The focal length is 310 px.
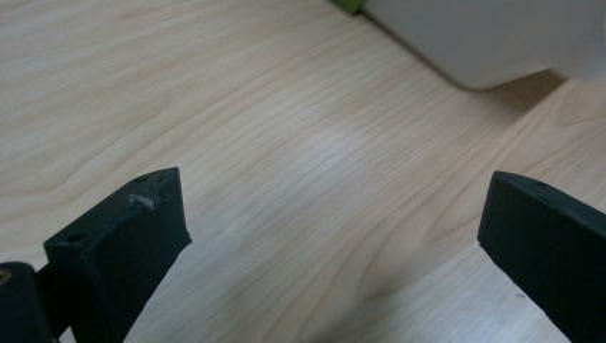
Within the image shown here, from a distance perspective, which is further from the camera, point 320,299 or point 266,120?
point 266,120

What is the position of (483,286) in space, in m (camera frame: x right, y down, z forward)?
(0.073, 0.046, 0.124)

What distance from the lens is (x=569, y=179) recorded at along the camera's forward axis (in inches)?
5.92

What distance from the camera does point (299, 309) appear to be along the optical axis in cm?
11.9

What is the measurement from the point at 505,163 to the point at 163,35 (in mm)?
212

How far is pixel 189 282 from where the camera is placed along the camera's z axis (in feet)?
0.404

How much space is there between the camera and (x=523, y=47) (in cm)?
13.9

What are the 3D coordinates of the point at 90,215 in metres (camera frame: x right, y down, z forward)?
(-0.045, 0.009, 0.065)

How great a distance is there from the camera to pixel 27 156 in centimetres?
15.0

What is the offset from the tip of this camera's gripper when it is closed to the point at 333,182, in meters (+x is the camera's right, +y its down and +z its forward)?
(0.005, -0.003, 0.033)

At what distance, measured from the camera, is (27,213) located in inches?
5.33

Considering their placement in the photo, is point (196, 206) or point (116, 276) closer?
point (116, 276)

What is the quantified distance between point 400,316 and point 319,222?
0.160 ft

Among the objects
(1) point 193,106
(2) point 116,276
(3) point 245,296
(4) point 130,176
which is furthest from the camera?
(1) point 193,106

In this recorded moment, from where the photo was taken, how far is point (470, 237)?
13.5 cm

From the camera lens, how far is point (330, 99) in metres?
0.173

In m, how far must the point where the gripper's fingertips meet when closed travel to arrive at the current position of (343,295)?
0.042

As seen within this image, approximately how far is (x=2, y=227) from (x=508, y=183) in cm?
18.8

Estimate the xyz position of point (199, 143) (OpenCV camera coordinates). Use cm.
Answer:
(-5.2, -1.4, 15.7)

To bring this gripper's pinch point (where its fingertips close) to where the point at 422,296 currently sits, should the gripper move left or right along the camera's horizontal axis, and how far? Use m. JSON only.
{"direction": "right", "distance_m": 0.038}

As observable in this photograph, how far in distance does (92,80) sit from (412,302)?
0.660ft

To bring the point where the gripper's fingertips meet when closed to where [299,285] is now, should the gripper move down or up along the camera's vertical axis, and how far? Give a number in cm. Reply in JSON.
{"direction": "down", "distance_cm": 3.8}

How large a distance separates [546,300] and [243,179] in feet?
0.383

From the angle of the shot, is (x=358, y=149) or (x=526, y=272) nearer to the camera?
(x=526, y=272)

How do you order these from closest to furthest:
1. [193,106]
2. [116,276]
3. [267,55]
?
[116,276] → [193,106] → [267,55]

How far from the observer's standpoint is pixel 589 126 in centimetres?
16.6

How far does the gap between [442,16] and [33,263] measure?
8.75 inches
